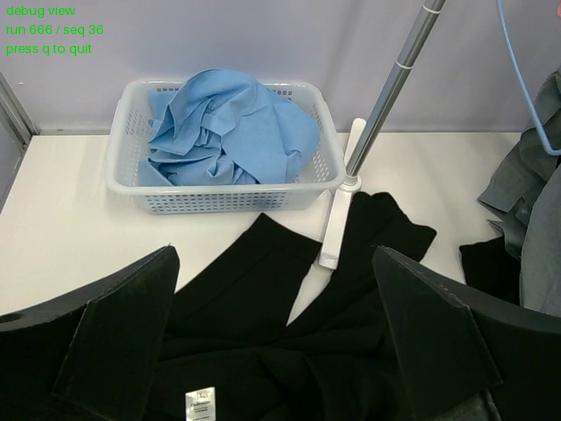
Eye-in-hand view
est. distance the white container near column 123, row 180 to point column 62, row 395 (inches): 18.3
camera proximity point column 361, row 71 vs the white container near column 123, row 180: white container near column 123, row 180
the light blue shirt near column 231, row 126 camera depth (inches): 20.4
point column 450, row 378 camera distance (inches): 3.4
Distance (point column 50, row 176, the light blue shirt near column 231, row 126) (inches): 13.2
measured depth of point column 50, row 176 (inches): 22.9
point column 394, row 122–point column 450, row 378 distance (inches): 29.6
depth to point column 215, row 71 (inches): 21.0
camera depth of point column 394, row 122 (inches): 30.1
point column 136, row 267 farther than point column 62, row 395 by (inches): 1.7
